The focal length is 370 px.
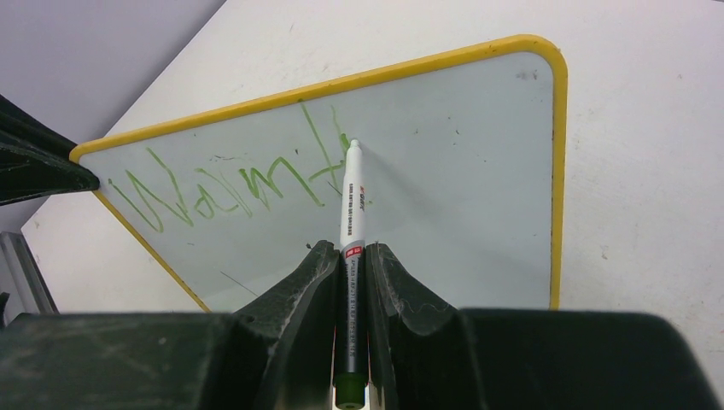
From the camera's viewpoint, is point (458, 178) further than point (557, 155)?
Yes

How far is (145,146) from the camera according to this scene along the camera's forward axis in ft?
0.74

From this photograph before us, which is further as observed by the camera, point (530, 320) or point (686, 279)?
point (686, 279)

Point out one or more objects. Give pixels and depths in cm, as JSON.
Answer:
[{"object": "white marker", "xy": [352, 201], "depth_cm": 15.7}, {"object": "whiteboard", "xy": [478, 196], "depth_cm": 19.8}]

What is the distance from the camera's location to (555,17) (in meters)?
0.40

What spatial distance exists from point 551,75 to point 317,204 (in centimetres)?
14.2

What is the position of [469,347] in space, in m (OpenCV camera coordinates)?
(0.009, 0.012, 0.030)

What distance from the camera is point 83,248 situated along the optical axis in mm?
524

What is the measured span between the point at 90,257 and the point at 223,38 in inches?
15.42

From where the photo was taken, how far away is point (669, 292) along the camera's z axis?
0.27 metres

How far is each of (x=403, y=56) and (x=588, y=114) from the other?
0.22 metres

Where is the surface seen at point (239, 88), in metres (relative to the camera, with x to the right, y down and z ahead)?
(-0.176, -0.171, 0.544)

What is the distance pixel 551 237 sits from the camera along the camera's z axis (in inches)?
8.02

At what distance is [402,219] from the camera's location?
0.22 m

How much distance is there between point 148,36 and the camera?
60.5cm

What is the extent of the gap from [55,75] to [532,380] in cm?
72.2

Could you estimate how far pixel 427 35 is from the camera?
0.46 meters

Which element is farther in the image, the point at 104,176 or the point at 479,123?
the point at 104,176
